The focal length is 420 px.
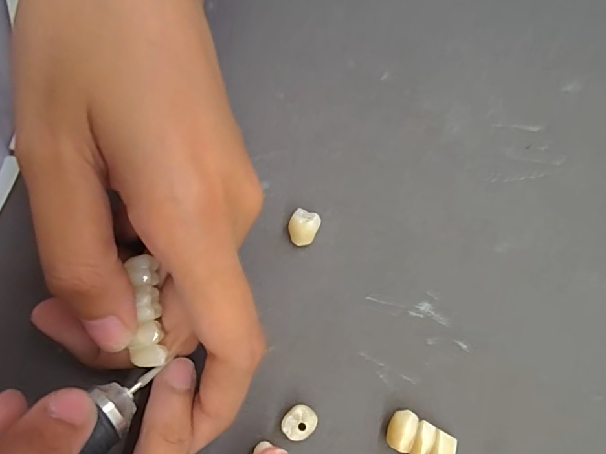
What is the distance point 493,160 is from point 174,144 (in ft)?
0.390

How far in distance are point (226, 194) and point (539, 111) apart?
0.132 metres

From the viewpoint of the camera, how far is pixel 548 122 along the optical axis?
16.5cm

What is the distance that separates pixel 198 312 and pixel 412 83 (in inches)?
4.88

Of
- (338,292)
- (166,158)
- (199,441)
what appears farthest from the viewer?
(338,292)

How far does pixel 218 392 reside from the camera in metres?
0.115

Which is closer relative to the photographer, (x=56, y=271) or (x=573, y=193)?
(x=56, y=271)

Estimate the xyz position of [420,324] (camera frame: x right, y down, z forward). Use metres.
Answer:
(0.039, 0.033, 0.140)

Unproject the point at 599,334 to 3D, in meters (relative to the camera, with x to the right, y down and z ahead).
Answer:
(0.096, 0.035, 0.136)

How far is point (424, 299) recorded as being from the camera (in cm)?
14.4

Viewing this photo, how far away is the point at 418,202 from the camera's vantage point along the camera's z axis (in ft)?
0.511

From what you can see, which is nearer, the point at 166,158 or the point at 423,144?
the point at 166,158

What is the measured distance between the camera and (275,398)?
137 mm

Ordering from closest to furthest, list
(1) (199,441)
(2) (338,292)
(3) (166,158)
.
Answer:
(3) (166,158)
(1) (199,441)
(2) (338,292)

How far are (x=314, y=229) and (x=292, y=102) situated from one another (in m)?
0.057

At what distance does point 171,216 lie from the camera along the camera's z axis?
100 millimetres

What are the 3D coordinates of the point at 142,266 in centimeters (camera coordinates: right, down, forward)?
(-4.9, 1.2, 12.8)

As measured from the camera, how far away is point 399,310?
142 mm

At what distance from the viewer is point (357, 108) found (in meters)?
0.170

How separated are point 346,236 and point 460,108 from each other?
0.069 meters

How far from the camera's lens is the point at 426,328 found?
13.9 cm

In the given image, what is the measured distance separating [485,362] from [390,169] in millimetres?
74

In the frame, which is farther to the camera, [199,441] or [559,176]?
[559,176]
